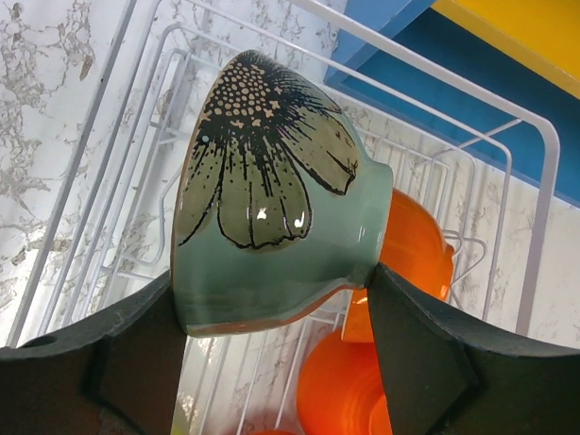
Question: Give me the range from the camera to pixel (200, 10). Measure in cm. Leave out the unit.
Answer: 31.0

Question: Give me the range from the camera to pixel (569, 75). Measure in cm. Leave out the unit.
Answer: 24.7

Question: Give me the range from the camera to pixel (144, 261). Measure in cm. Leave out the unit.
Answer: 28.3

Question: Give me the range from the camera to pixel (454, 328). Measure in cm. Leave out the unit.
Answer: 8.2

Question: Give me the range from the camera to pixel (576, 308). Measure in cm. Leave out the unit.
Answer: 44.3

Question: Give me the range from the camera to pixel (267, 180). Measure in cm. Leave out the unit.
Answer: 10.6

